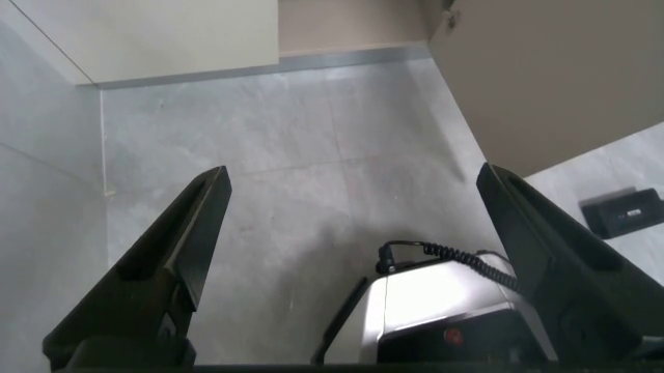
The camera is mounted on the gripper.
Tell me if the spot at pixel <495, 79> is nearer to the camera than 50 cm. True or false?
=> false
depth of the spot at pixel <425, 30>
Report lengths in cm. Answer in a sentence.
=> The spot at pixel <425, 30> lies at roughly 80.7 cm from the camera.
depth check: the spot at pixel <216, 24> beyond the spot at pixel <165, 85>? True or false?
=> false
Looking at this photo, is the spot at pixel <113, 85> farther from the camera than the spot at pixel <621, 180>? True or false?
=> false
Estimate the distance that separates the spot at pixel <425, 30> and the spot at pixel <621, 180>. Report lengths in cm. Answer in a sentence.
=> A string stretched from the spot at pixel <425, 30> to the spot at pixel <621, 180> would measure 72.3 cm.
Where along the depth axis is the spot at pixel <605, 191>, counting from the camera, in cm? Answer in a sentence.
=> From the lens, the spot at pixel <605, 191> is about 94.7 cm away.
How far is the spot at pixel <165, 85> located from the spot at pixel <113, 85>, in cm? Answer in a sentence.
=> Measured in 3D, the distance from the spot at pixel <165, 85> to the spot at pixel <113, 85> is 11.3 cm.
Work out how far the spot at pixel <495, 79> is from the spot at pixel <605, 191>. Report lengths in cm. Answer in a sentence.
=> Going straight from the spot at pixel <495, 79> to the spot at pixel <605, 191> covers 58.5 cm.
